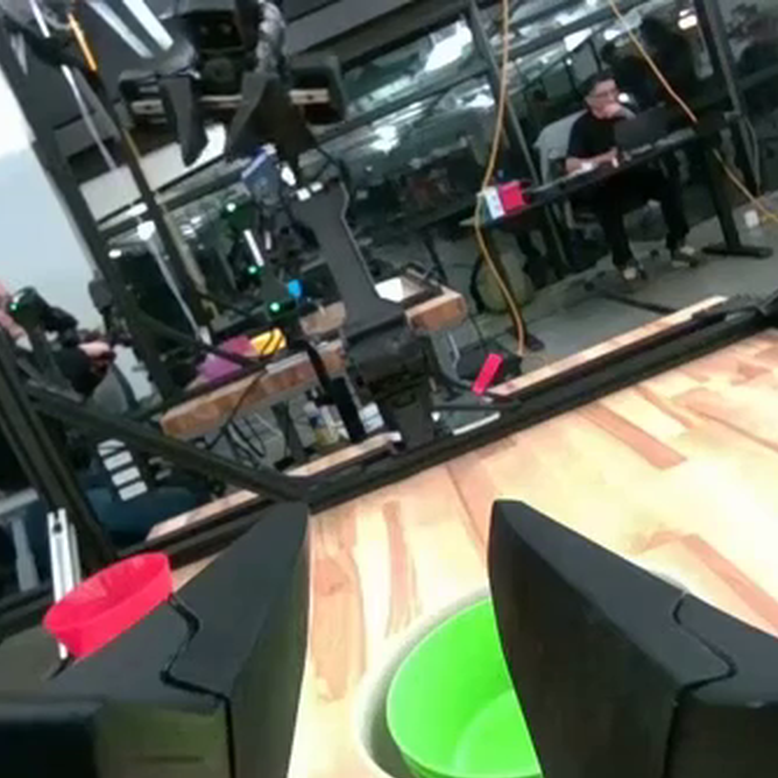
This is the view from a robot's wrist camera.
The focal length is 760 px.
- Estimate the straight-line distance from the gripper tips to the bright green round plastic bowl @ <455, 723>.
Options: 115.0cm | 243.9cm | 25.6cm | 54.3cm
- 25.6cm
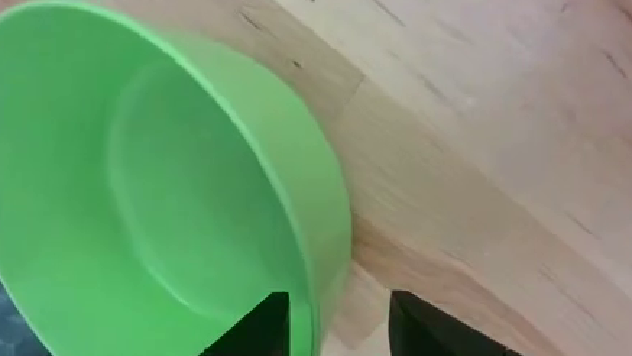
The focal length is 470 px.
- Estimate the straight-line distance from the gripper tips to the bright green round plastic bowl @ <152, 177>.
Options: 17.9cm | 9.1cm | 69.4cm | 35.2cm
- 9.1cm
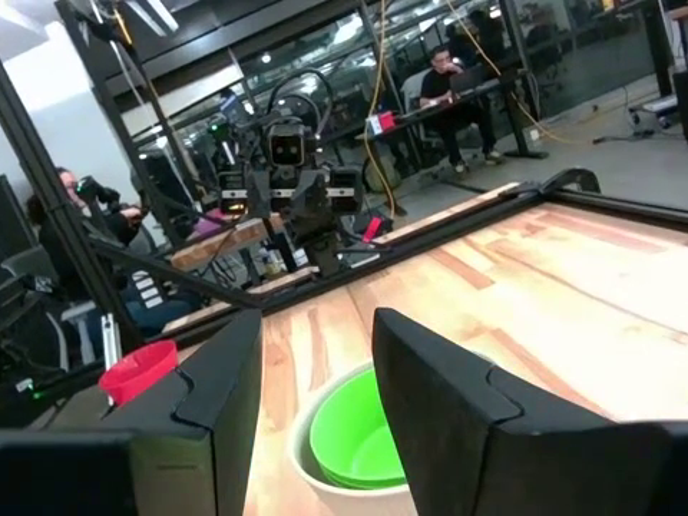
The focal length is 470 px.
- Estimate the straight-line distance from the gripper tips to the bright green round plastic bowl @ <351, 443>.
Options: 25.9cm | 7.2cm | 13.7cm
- 25.9cm
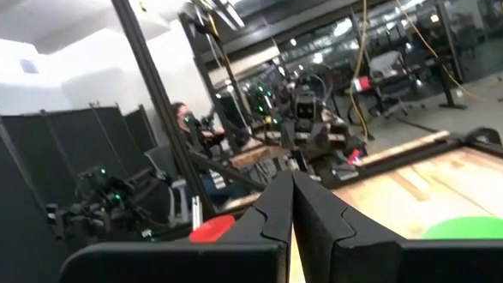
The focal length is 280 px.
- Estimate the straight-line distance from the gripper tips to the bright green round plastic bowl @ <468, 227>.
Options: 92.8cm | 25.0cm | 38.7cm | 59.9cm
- 38.7cm
